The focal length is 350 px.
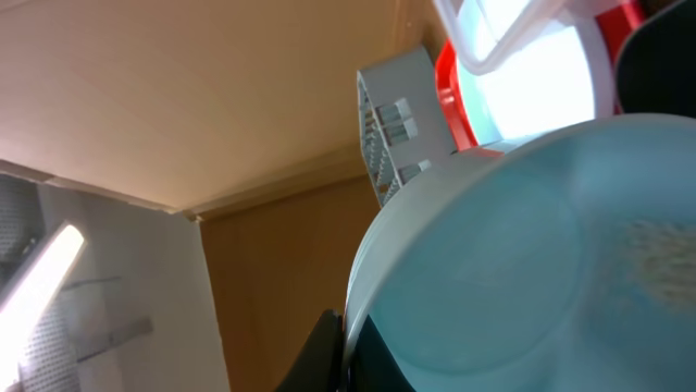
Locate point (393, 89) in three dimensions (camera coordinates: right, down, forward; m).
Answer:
(0.068, -0.147, 0.494)

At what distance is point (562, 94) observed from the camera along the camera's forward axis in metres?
0.244

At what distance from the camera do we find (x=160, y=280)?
237.3cm

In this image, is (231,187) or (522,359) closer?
(522,359)

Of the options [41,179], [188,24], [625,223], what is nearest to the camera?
[625,223]

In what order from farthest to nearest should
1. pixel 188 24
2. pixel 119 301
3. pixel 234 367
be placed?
pixel 119 301 > pixel 234 367 > pixel 188 24

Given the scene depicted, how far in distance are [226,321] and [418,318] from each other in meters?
1.042

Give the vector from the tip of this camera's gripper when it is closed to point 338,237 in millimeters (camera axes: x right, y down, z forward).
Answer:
(-17, 93, 967)

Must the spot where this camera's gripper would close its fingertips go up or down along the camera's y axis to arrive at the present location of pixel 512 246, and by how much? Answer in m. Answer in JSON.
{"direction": "up", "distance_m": 0.018}

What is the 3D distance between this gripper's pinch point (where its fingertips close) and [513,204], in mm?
64

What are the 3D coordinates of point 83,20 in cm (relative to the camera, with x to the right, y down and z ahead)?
(-31.2, -20.9, 41.7)

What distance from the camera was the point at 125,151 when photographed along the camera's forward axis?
0.728 meters

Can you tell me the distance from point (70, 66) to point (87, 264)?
2496 millimetres

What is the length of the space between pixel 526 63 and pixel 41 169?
0.844 metres

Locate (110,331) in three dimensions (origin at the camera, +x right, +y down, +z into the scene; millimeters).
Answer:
(-1562, 909, 2329)

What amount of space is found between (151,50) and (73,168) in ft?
1.276

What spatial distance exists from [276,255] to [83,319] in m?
2.081

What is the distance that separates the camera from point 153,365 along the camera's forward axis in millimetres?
2262

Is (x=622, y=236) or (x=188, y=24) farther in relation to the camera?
(x=188, y=24)

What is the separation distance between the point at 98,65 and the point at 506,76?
0.524m

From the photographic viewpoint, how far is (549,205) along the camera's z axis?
111 millimetres

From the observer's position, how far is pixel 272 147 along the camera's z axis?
917mm

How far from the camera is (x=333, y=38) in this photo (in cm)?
58.7

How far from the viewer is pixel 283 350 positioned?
1.016 meters

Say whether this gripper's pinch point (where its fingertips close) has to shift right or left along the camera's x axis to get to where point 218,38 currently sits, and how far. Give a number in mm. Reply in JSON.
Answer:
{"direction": "left", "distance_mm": 187}

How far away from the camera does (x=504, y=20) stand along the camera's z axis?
13.8cm

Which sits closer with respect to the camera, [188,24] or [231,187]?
[188,24]
